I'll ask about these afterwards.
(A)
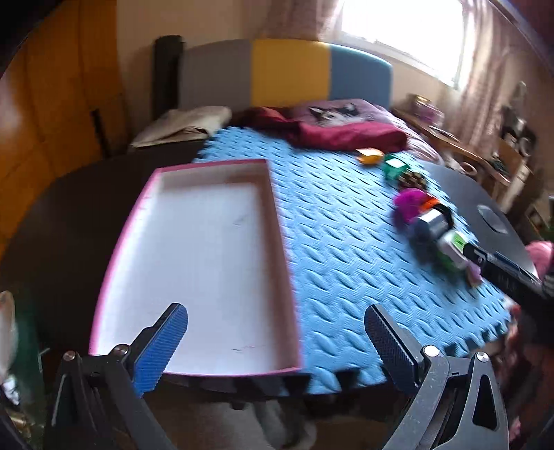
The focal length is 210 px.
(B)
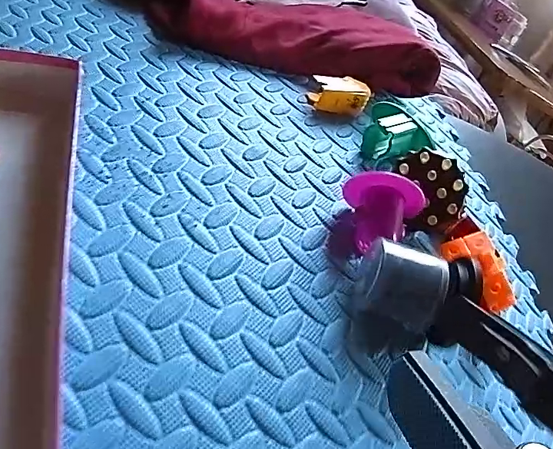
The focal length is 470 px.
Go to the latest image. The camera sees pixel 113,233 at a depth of 23 centimeters.
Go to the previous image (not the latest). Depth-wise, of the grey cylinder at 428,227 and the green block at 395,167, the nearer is the grey cylinder.
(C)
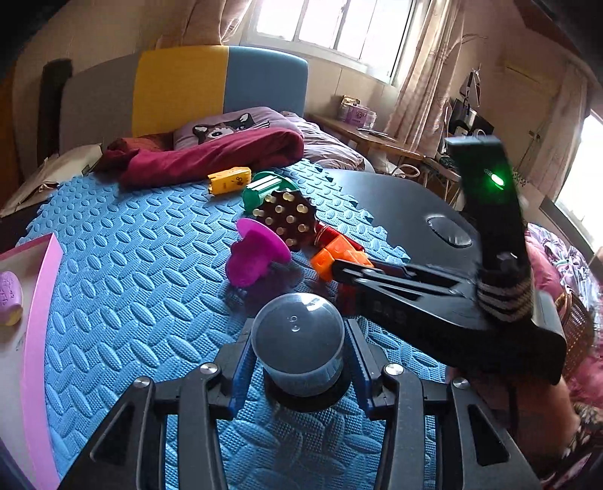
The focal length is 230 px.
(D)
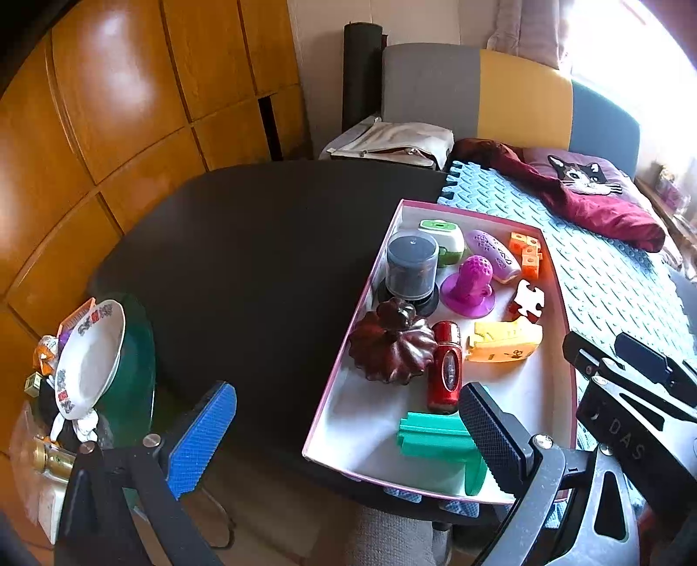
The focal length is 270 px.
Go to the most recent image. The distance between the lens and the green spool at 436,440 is 14 centimeters.
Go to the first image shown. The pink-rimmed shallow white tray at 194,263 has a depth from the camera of 22 centimeters.
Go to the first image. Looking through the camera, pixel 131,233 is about 22 centimeters away.
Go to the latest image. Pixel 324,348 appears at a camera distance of 26 centimeters.
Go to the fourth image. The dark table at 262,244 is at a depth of 37 centimeters.
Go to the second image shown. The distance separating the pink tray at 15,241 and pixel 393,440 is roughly 22 centimeters.
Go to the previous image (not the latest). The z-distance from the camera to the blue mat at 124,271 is 17 centimeters.
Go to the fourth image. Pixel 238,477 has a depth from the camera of 18 centimeters.
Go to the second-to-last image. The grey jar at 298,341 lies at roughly 10 centimeters from the camera.
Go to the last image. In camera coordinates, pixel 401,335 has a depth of 18 centimeters.
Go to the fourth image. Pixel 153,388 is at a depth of 24 centimeters.
